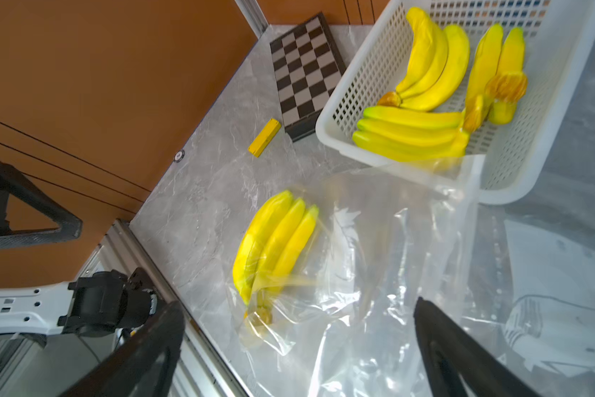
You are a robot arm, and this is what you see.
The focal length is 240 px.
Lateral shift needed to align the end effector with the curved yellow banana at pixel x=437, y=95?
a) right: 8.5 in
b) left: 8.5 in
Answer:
a
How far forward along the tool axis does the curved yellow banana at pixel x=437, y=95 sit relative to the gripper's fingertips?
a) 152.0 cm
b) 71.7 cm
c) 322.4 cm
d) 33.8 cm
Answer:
d
